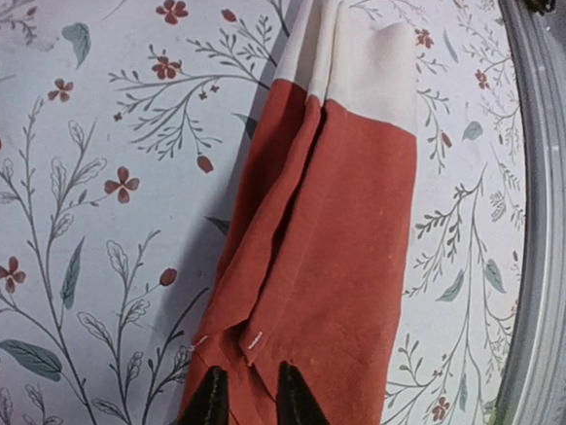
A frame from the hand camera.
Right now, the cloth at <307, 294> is 42 millimeters from the gripper tips.
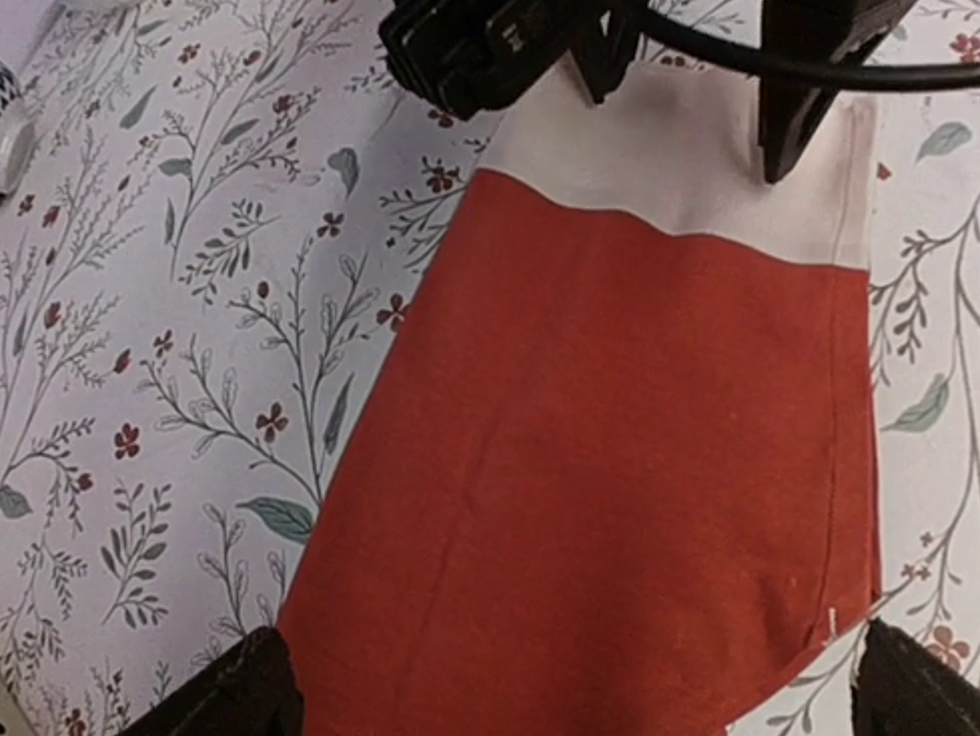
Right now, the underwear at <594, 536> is 104 millimeters from the gripper tips.
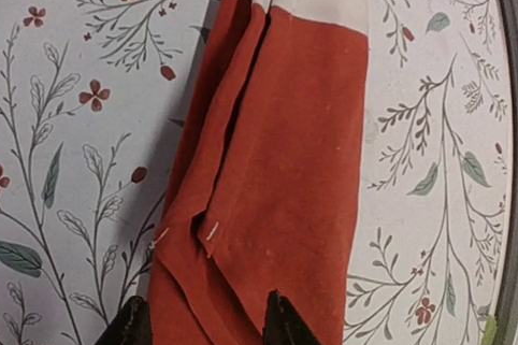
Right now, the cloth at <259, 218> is 65 millimeters from the gripper tips.
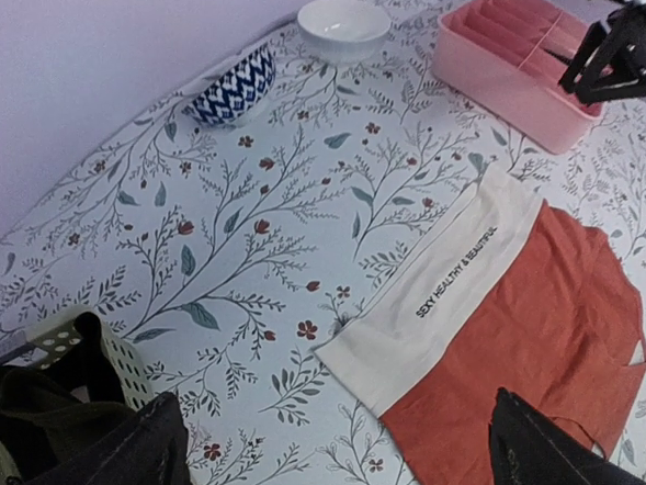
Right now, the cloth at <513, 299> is 285 millimeters from the gripper tips.
